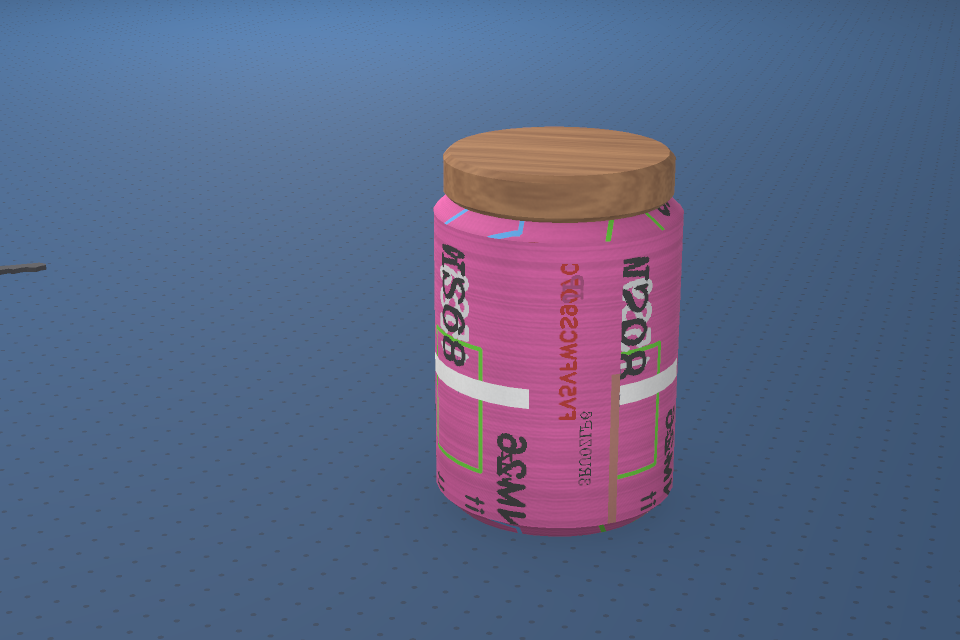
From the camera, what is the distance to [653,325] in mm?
522

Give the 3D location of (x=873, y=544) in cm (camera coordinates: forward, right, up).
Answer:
(53.3, 12.9, -7.3)

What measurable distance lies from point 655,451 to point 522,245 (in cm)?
8.8

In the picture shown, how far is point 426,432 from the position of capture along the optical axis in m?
0.623

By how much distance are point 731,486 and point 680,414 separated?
68mm

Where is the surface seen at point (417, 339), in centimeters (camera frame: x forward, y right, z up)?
(72.4, -2.8, -0.9)

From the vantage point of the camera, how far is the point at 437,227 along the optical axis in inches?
20.85

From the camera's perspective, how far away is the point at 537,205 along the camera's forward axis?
501 mm

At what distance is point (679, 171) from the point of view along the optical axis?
1023 millimetres

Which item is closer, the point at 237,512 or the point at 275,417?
the point at 237,512

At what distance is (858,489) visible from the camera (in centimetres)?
57.4

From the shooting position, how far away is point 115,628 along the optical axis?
0.482 m

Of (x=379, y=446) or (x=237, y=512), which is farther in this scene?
(x=379, y=446)

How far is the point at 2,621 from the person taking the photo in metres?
0.486

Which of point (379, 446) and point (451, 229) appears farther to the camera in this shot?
point (379, 446)

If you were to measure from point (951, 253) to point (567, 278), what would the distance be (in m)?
0.411

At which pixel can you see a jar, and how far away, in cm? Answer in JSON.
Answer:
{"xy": [557, 328], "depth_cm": 50.9}

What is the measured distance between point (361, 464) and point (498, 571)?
9.7cm
